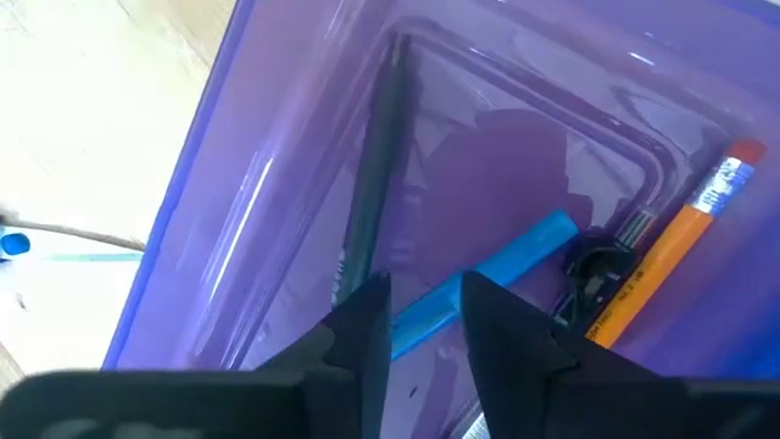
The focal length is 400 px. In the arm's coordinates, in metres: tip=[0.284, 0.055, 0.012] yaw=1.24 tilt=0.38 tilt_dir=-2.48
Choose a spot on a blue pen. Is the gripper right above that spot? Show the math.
Blue pen: pixel (432, 312)
Spot straight below the gripper: (446, 265)
Gap right in the picture ~ -0.001 m
Gap up in the picture ~ -0.010 m
Picture right, in the arm's axes = (cos(yaw), sin(yaw)) = (cos(1.24), sin(1.24)) = (0.325, 0.946)
Picture up, in the arm's axes = (-sin(yaw), cos(yaw)) = (-0.946, 0.325)
Move = gap right * picture right + gap up * picture up = -0.001 * (0.325, 0.946) + (-0.010) * (-0.946, 0.325) = (0.009, -0.004) m
Goal = tip + move = (0.284, 0.055) + (0.009, -0.004) = (0.293, 0.051) m
Length of the move = sqrt(0.009**2 + (-0.004)**2) = 0.010 m
Lined up (within 0.02 m)? 0.010 < 0.02, so yes
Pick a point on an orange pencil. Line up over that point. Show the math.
Orange pencil: pixel (733, 171)
Spot straight below the gripper: (446, 265)
Gap right in the picture ~ 0.076 m
Gap up in the picture ~ 0.031 m
Picture right, in the arm's axes = (cos(yaw), sin(yaw)) = (cos(1.24), sin(1.24)) = (0.325, 0.946)
Picture up, in the arm's axes = (-sin(yaw), cos(yaw)) = (-0.946, 0.325)
Move = gap right * picture right + gap up * picture up = 0.076 * (0.325, 0.946) + 0.031 * (-0.946, 0.325) = (-0.005, 0.082) m
Goal = tip + move = (0.284, 0.055) + (-0.005, 0.082) = (0.279, 0.137) m
Length of the move = sqrt((-0.005)**2 + 0.082**2) = 0.082 m
Already lined up (within 0.02 m)? 0.082 >= 0.02, so no
